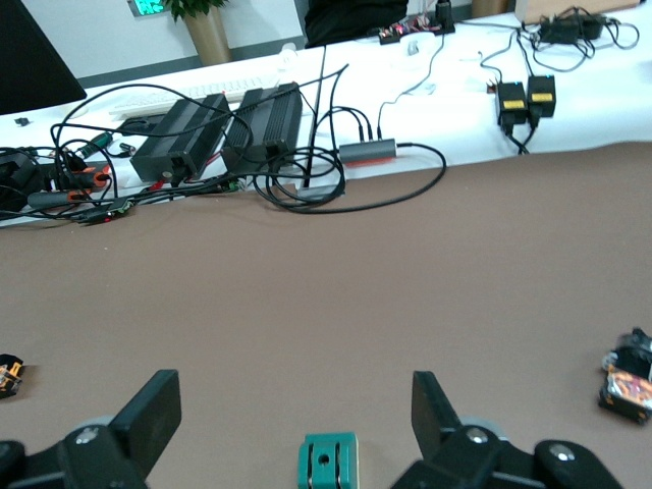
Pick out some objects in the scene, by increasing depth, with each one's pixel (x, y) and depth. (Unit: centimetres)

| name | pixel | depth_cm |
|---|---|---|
| teal plastic block | [329, 460] | 30.1 |
| small black electronic device | [627, 388] | 31.6 |
| small black electronic device | [104, 213] | 67.1 |
| black power adapter | [541, 98] | 67.2 |
| black power adapter | [511, 105] | 67.2 |
| black computer monitor | [33, 74] | 68.2 |
| small black electronic device | [266, 126] | 71.2 |
| small black electronic device | [179, 147] | 71.6 |
| small black electronic device | [146, 125] | 92.2 |
| white keyboard | [159, 102] | 97.8 |
| small black electronic device | [392, 34] | 106.0 |

